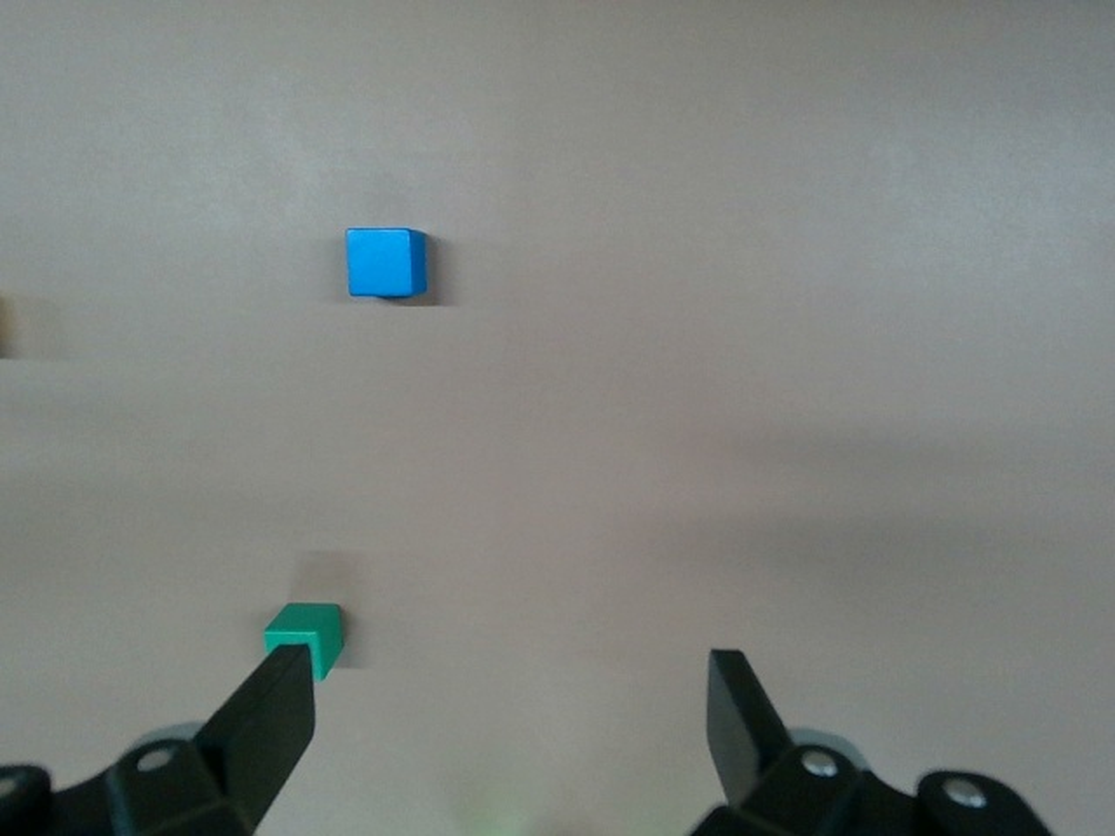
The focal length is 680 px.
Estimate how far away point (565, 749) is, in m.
0.640
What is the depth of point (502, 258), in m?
0.545
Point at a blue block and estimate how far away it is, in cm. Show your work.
Pixel: (385, 256)
Opposite edges: (386, 229), (386, 296)
Span in pixels = 296 - 229 = 67 px
Actual span ≈ 4.9 cm
Depth = focal length * actual span / span in pixels = 680 * 4.9 / 67 = 49.7 cm
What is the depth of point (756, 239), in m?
0.536
